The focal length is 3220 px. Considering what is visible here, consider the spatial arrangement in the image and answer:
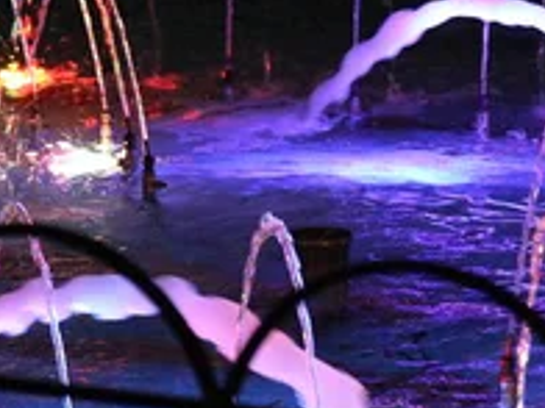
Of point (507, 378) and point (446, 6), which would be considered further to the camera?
point (446, 6)

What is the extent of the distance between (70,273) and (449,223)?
1.36 m

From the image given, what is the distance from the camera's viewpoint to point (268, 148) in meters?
11.5

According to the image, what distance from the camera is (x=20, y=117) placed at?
12093 mm

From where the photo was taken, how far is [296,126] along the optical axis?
38.9 feet

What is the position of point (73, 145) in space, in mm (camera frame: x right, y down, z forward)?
(-709, -208, 11585)

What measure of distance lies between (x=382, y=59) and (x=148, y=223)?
288 centimetres

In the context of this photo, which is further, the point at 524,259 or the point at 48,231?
the point at 524,259

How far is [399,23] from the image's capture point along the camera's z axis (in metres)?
12.6

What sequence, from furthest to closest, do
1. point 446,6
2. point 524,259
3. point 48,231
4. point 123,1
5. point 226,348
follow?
point 123,1 → point 446,6 → point 524,259 → point 226,348 → point 48,231

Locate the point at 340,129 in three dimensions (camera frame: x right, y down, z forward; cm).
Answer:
(25, -27, 1182)

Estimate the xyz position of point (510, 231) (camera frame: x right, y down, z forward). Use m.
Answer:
(0.74, 0.09, 10.09)

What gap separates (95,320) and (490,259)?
144cm

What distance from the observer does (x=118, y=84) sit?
489 inches

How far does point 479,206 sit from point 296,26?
3.72m

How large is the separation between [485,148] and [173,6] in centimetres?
364

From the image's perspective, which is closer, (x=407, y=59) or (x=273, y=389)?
(x=273, y=389)

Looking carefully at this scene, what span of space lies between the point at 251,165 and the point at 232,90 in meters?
1.45

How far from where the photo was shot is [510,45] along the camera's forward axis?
13386 mm

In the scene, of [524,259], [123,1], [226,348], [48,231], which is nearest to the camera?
[48,231]

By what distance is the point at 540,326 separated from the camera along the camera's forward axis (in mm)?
4134

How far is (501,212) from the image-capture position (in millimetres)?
10373

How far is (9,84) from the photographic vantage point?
506 inches
